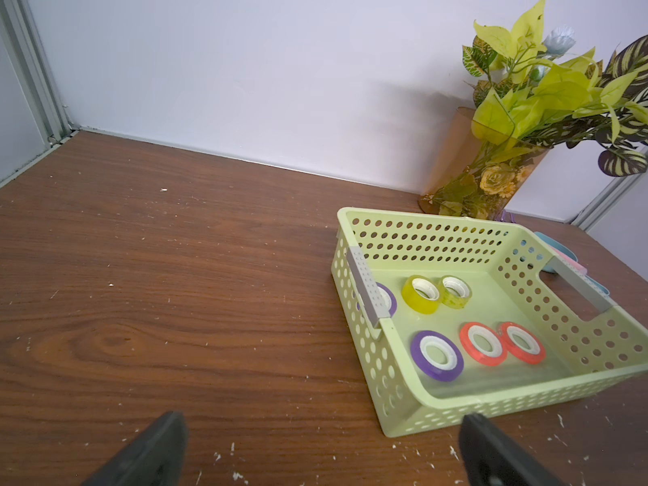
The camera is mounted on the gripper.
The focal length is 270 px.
Determine whether pixel (60, 281) is positioned at a distance of less than 48 centimetres from the camera. Write 1 for yes and 0 for no. Answer: 1
Which is farther away in this picture, pixel (72, 322) or pixel (250, 282)? Answer: pixel (250, 282)
Depth ordering question: pixel (609, 359) in front of pixel (191, 115) relative to the camera? Write 1 for yes and 0 for no. Answer: 1
